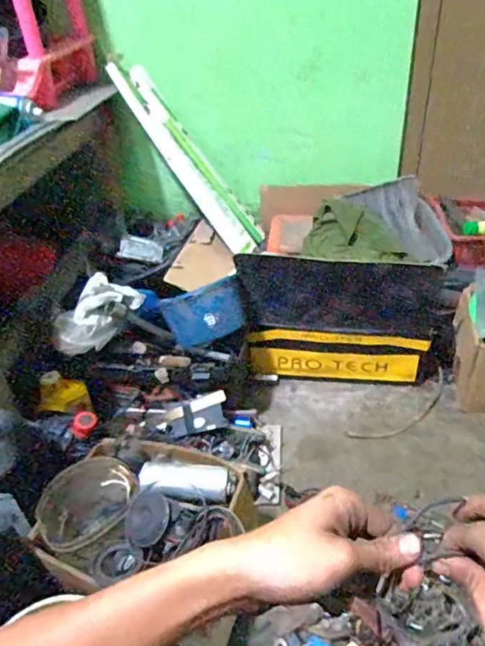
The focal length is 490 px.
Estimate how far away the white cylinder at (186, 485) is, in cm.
72.1
